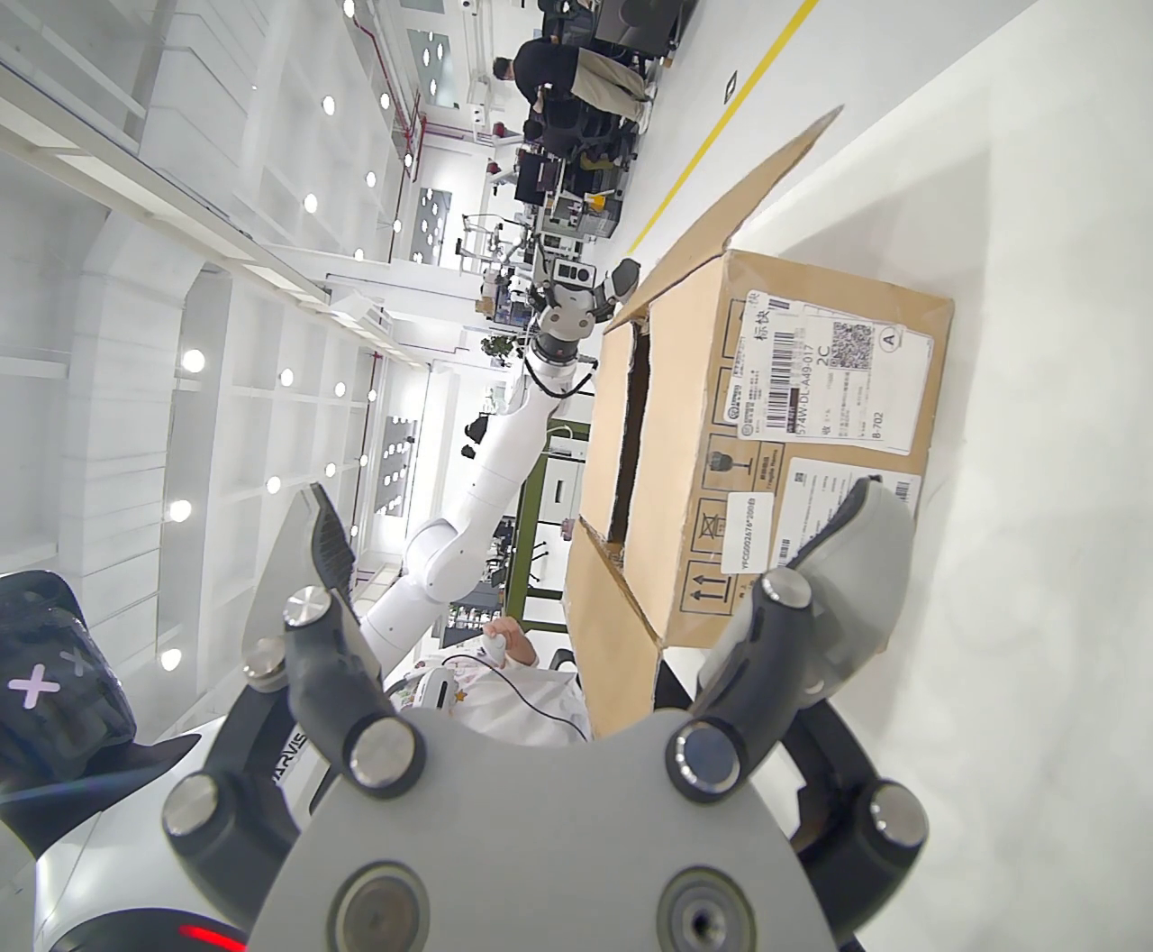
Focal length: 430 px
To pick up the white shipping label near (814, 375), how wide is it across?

8.0 centimetres.

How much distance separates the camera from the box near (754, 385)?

25.1 centimetres.

